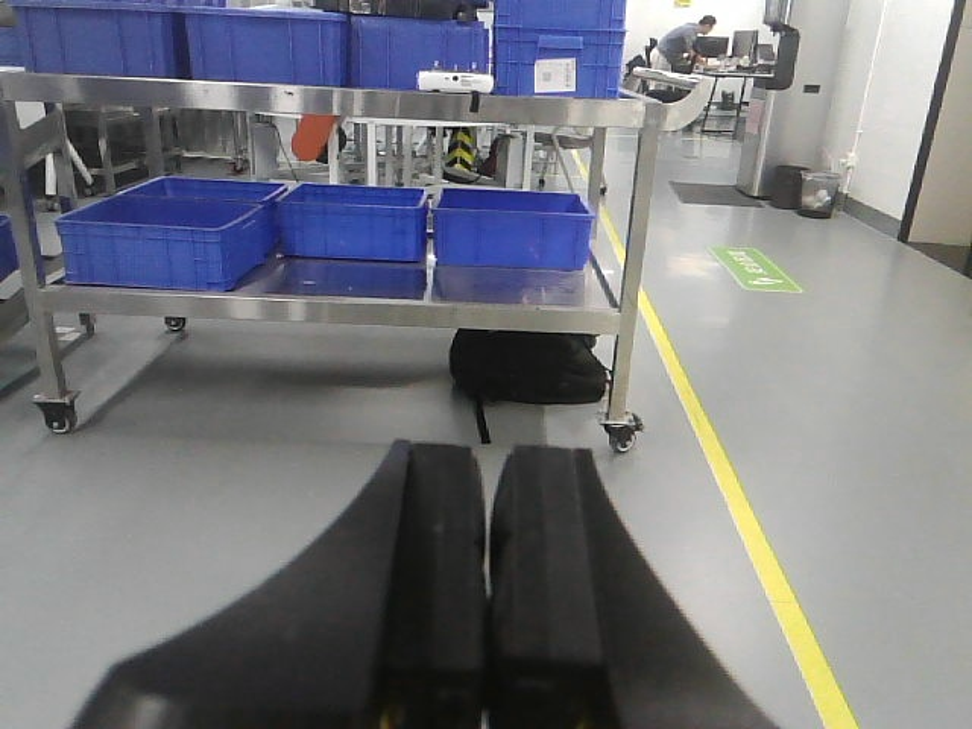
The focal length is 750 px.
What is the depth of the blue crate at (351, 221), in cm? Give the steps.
Physical size: about 41.9 cm
Opposite edges: (278, 219), (426, 225)
Size in the image = sqrt((426 - 278)^2 + (225 - 219)^2) = 148 px
Depth = focal length * physical size / size in the image = 750 * 41.9 / 148 = 212.3 cm
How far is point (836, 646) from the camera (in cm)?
133.1
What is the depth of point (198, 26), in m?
1.662
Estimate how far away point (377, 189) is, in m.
2.279
